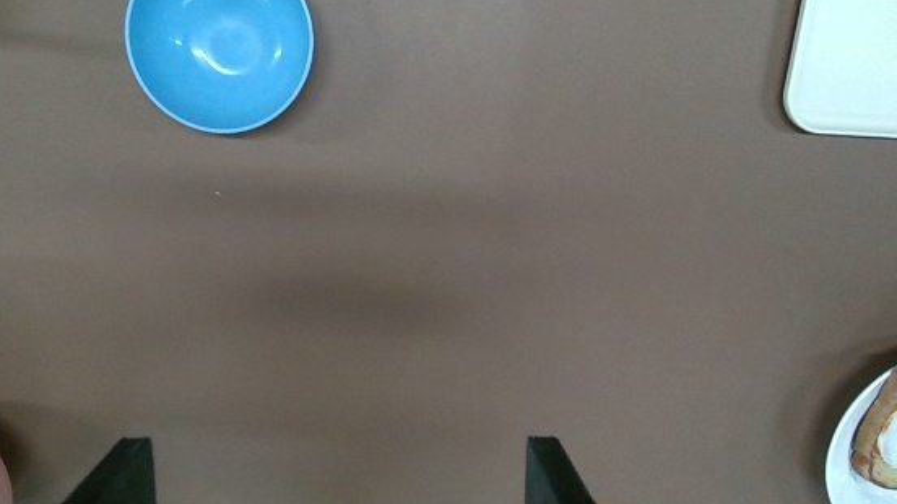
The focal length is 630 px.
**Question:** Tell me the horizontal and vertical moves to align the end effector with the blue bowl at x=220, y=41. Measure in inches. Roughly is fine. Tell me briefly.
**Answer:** That's 5 inches to the left and 7 inches up.

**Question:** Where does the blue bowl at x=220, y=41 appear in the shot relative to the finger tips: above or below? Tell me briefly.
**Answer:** In the shot, the blue bowl at x=220, y=41 is above the finger tips.

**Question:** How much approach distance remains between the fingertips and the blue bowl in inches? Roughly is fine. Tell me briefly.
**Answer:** Approx. 14 inches.

